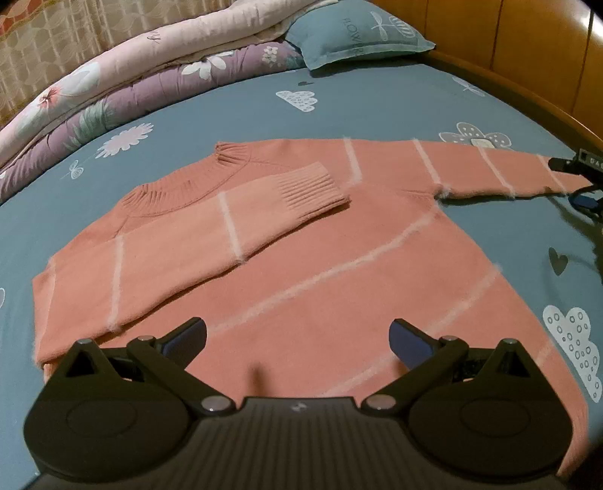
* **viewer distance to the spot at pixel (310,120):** 0.439 meters.
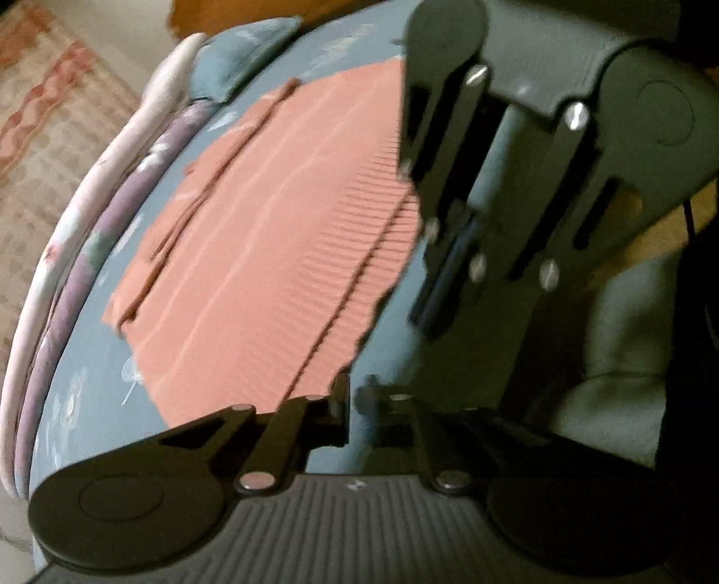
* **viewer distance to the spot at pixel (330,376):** 0.180 meters.
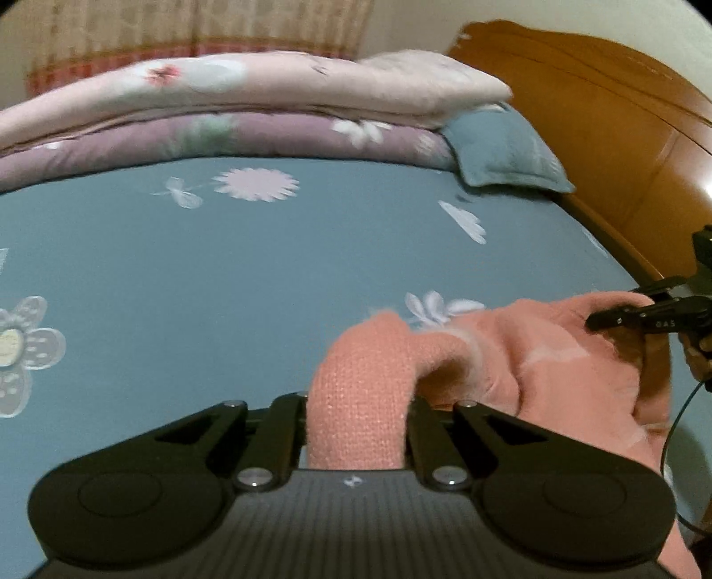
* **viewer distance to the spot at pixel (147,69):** 0.441 meters.
